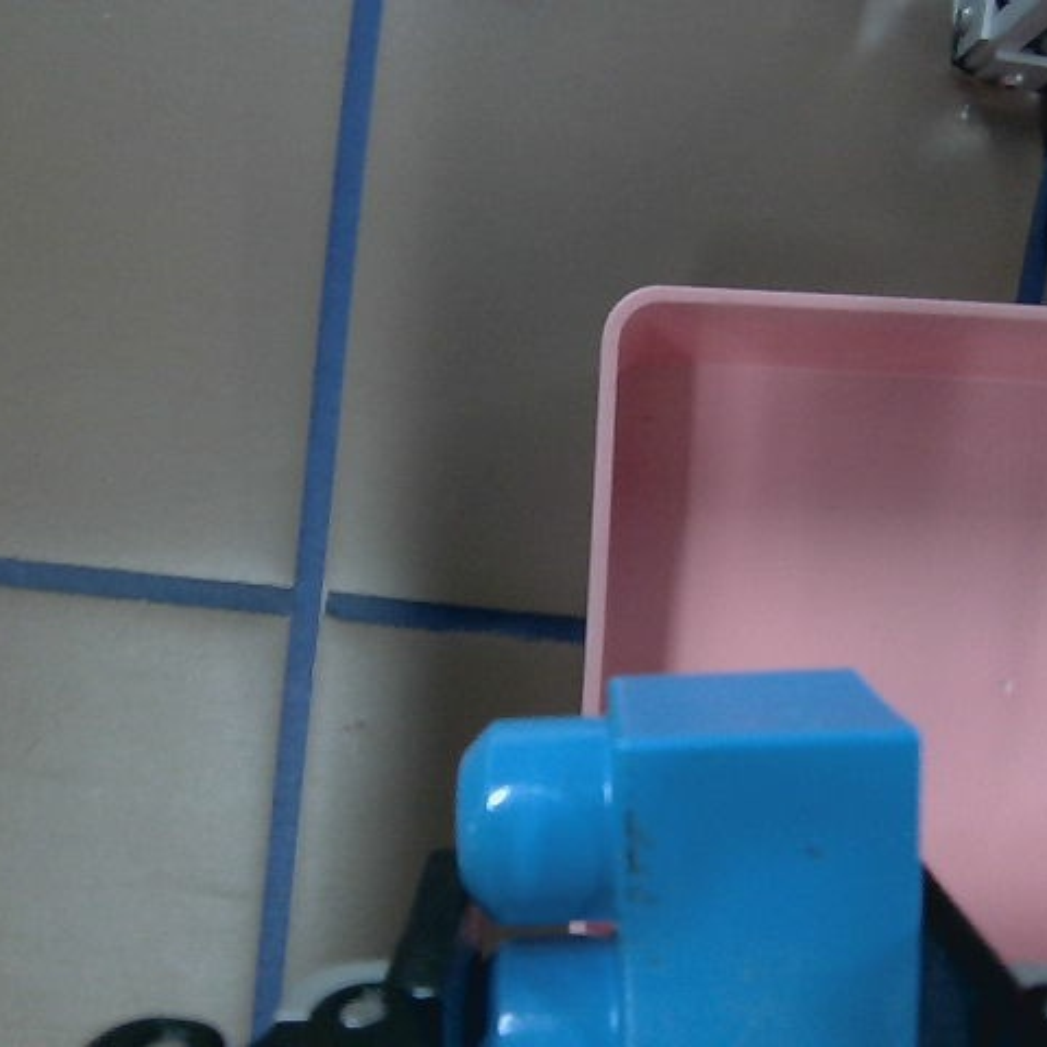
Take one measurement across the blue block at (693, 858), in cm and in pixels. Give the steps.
Actual span ≈ 6.1 cm
Endpoints: (456, 858), (919, 858)
Span in the image = 919 - 456 = 463 px
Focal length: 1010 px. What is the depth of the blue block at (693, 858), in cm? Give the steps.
Distance = focal length * actual span / span in the image = 1010 * 6.1 / 463 = 13.3 cm
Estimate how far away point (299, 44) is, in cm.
32.5
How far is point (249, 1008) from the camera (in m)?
0.354
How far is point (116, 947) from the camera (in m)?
0.349
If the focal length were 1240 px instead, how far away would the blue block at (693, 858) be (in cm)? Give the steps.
Distance = focal length * actual span / span in the image = 1240 * 6.1 / 463 = 16.3 cm
